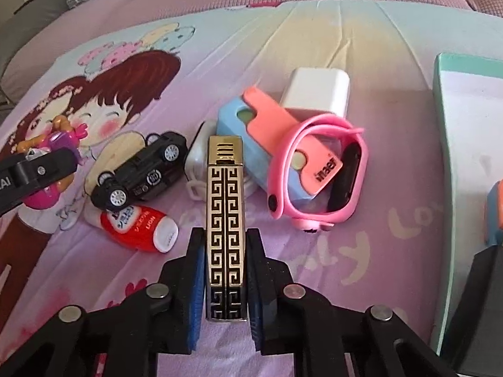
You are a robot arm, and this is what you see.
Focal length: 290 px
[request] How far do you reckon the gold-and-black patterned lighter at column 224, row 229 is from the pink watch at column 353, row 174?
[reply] About 3.0 inches, straight-line.
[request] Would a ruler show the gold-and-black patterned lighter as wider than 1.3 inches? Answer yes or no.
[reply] no
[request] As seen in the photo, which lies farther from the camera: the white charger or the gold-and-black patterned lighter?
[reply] The white charger is further away.
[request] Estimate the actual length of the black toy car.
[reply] Probably 2.8 inches.
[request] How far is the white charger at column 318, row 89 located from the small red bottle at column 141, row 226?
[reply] It's about 5.3 inches.
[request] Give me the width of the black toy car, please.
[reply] Somewhere near 1.2 inches.
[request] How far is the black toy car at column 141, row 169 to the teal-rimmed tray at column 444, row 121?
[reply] ~7.0 inches
